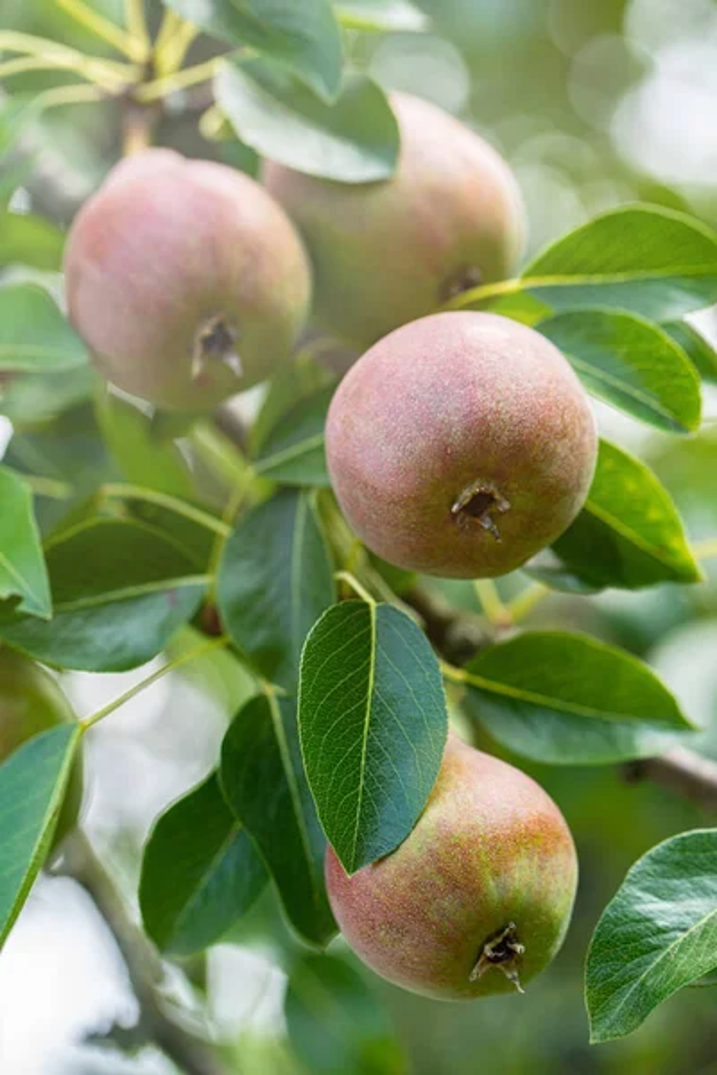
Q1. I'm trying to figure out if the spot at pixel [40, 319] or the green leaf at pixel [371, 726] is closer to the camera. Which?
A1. The green leaf at pixel [371, 726]

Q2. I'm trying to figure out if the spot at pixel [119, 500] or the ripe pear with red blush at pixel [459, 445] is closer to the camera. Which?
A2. The ripe pear with red blush at pixel [459, 445]

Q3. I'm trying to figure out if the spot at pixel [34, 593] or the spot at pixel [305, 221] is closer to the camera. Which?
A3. The spot at pixel [34, 593]

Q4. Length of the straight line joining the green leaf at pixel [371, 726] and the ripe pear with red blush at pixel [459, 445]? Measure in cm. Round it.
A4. 7 centimetres

